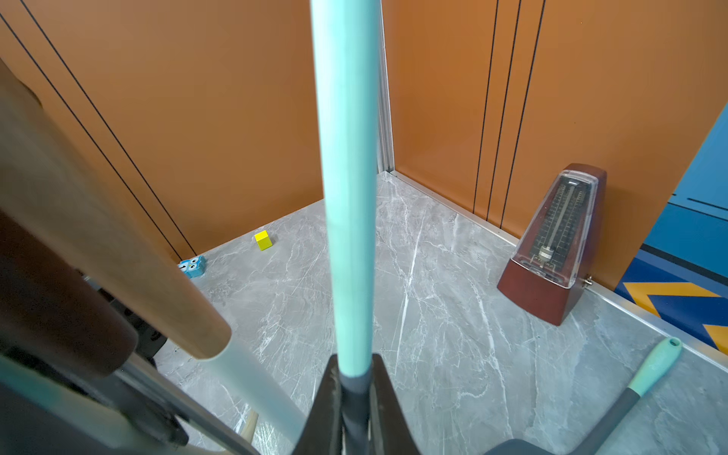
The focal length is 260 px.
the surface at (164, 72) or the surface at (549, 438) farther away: The surface at (164, 72)
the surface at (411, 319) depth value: 42 centimeters
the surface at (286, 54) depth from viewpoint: 60 centimeters
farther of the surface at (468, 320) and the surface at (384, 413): The surface at (468, 320)
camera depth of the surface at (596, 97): 34 centimeters
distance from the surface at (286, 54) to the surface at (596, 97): 59 centimeters
